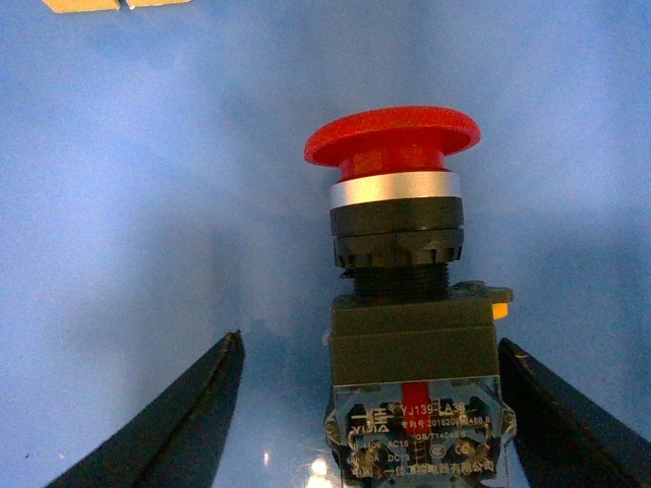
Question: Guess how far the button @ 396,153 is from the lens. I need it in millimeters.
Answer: 79mm, roughly.

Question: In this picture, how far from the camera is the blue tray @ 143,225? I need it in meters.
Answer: It's 0.117m away.

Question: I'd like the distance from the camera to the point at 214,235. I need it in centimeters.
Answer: Looks like 11.5cm.

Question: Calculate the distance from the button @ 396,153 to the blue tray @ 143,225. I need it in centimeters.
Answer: My estimate is 7.7cm.

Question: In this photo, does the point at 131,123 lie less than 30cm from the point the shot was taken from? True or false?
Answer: true

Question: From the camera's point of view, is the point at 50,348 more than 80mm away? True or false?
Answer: true

